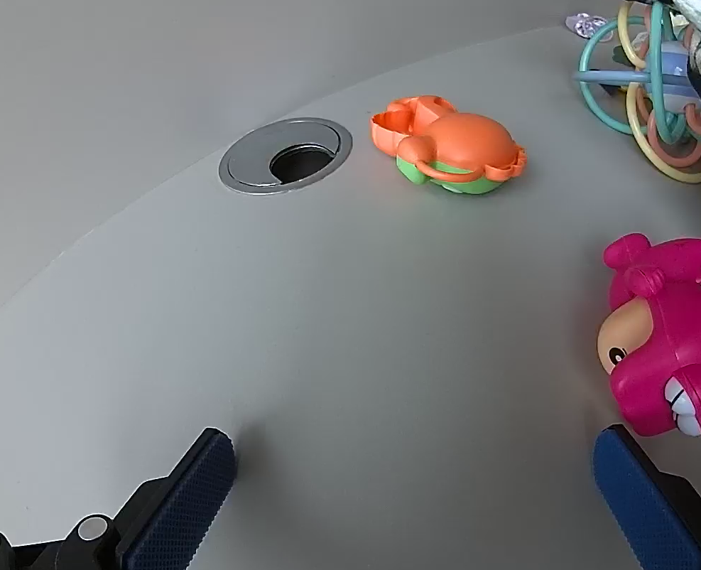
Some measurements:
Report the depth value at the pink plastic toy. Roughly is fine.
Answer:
97 millimeters
